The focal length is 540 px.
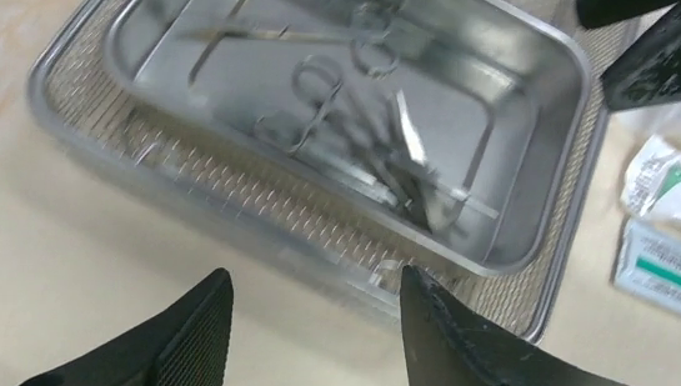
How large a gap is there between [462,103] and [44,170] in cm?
24.6

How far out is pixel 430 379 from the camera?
109 mm

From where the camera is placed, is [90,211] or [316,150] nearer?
[90,211]

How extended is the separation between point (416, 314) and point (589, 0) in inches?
3.97

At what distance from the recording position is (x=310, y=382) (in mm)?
272

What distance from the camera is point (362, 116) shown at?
32.6cm

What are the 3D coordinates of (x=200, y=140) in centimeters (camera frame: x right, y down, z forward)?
(-6.6, -2.4, 25.0)

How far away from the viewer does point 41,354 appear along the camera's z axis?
24.8cm

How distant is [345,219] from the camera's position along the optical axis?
0.849 ft

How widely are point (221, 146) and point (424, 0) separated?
16.5cm

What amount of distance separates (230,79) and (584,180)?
0.198 m

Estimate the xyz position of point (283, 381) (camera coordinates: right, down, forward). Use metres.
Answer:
(-0.029, 0.095, 0.269)

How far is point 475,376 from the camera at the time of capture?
7.8cm

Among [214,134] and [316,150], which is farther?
[316,150]

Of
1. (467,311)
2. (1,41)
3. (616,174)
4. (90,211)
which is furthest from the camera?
(616,174)

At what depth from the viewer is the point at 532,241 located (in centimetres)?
26.8

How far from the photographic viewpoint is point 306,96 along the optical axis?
0.322 m

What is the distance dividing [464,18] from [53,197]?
25.7 cm

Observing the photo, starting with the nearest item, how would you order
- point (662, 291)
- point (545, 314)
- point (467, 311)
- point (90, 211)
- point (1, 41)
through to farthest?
point (467, 311) → point (545, 314) → point (90, 211) → point (1, 41) → point (662, 291)

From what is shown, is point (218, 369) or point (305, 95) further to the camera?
point (305, 95)

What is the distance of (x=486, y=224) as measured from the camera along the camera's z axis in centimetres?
32.1

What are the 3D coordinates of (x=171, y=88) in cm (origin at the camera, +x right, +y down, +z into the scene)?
(-9.6, -5.9, 30.3)

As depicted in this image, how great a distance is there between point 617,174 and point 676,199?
0.040 m
